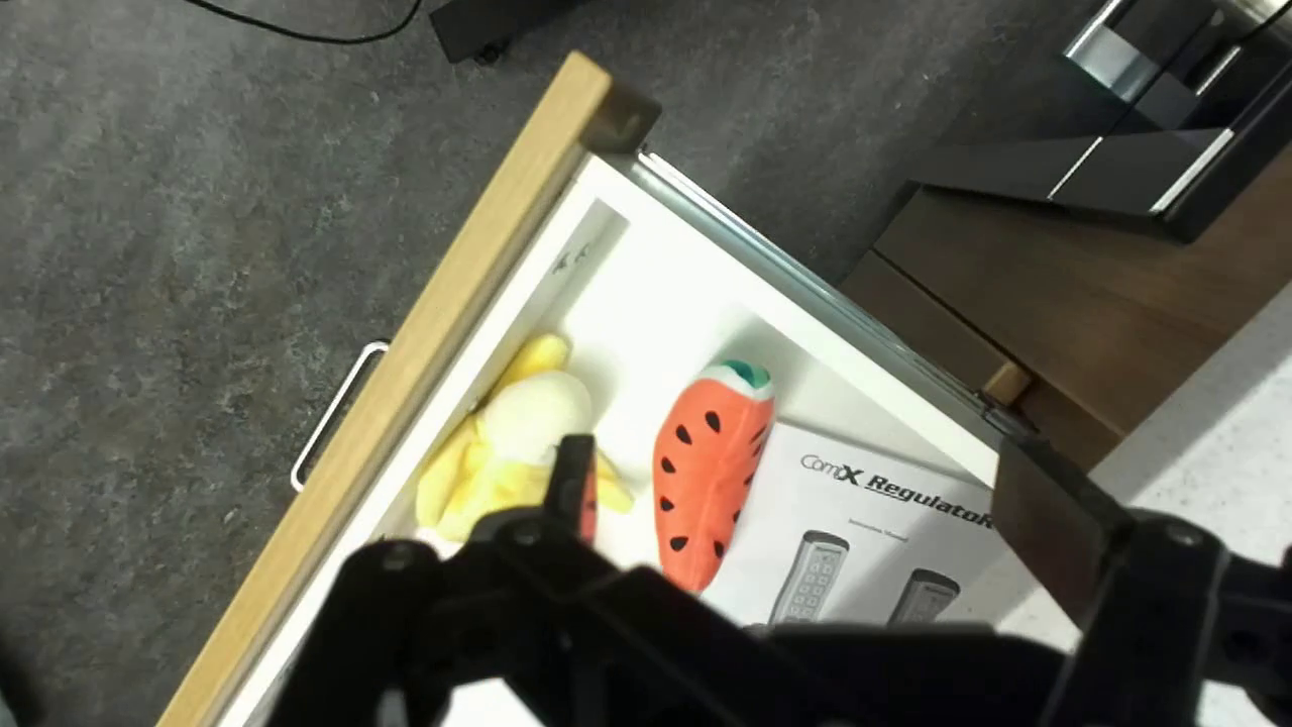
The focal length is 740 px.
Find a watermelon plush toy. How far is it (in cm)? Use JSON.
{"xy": [711, 437], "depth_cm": 35.7}
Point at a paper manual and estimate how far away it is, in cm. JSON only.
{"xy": [863, 541], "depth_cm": 41.5}
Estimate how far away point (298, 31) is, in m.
1.11
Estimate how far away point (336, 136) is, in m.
1.14
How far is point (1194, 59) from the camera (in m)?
0.40
